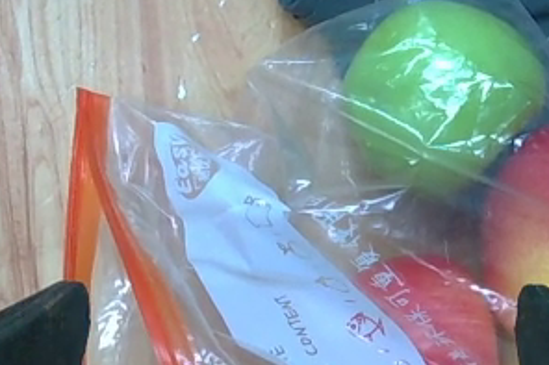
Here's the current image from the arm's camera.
If the gripper drifted off the white label at (280, 295) and ended up over the lime green fruit at (444, 82), which way did it drift, left or right?
Right

If the image were mirrored left-to-right, which side would the lime green fruit at (444, 82) be on relative to the white label at (280, 295), right or left?
Left

